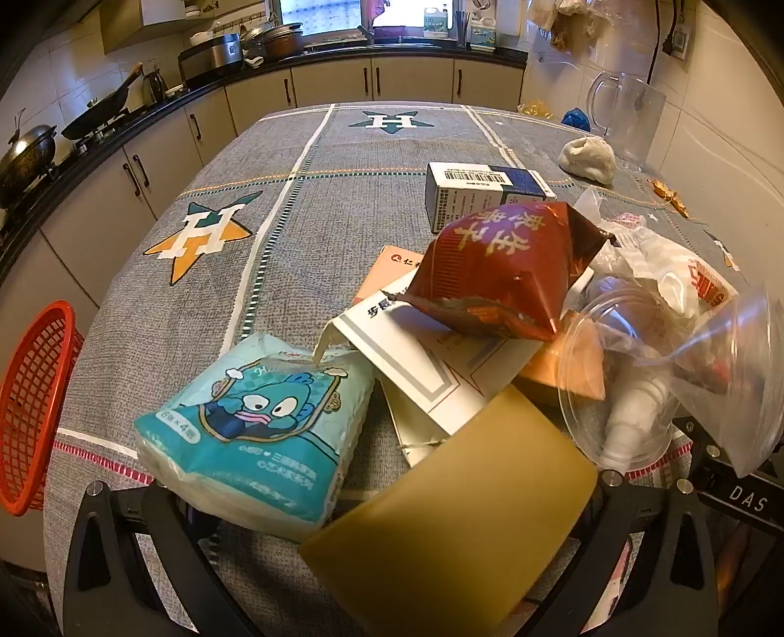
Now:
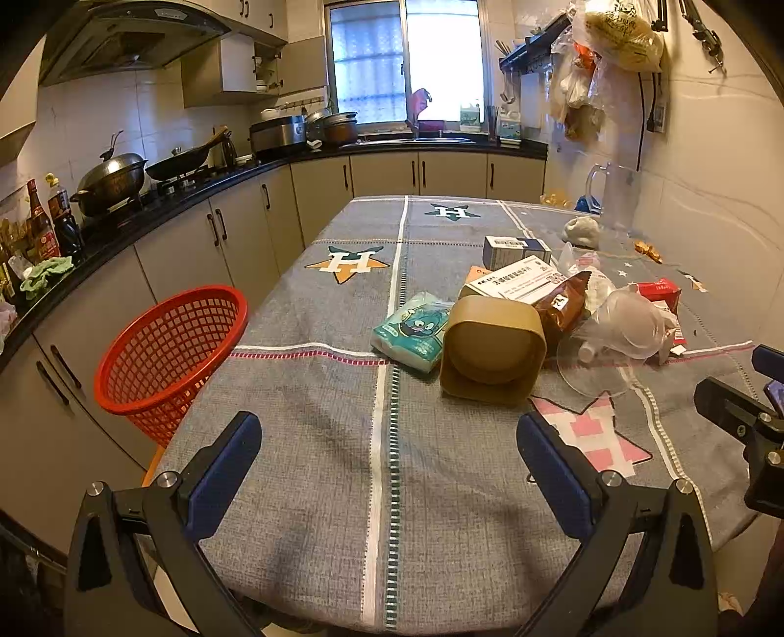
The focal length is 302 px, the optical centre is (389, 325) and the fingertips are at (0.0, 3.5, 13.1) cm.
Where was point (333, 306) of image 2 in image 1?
[149, 341]
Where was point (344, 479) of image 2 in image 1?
out of view
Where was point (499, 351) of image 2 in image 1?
out of view
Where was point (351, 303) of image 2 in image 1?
[173, 331]
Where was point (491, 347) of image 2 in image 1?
out of view
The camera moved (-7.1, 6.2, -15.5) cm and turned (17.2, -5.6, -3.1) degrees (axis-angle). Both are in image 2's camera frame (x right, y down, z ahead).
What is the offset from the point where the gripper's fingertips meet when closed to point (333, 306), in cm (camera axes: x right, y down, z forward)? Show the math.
In image 1: (149, 341)
Lens distortion: too large to triangulate
Depth ≈ 29.0 cm
Right of the camera = (x − centre x) × depth ÷ focal length = (333 − 389) × 29.0 ÷ 302 = -5.4 cm
Down from the camera = (y − centre y) × depth ÷ focal length = (306 − 325) × 29.0 ÷ 302 = -1.8 cm
From the fingertips = (right, down, depth) − fingertips = (-5.4, -1.8, 29.0) − (0.0, 3.5, 13.1) = (-5.4, -5.3, 15.9) cm
If I closed now, would that point be between the fingertips? no
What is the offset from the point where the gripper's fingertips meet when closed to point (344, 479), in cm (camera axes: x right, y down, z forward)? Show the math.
In image 1: out of view, so can't triangulate
Depth ≈ 15.1 cm
Right of the camera ≈ -2.5 cm
Down from the camera ≈ 8.5 cm
From the fingertips = (right, down, depth) − fingertips = (-2.5, 8.5, 15.1) − (0.0, 3.5, 13.1) = (-2.5, 5.0, 2.0) cm
If I closed now, would that point be between the fingertips? no
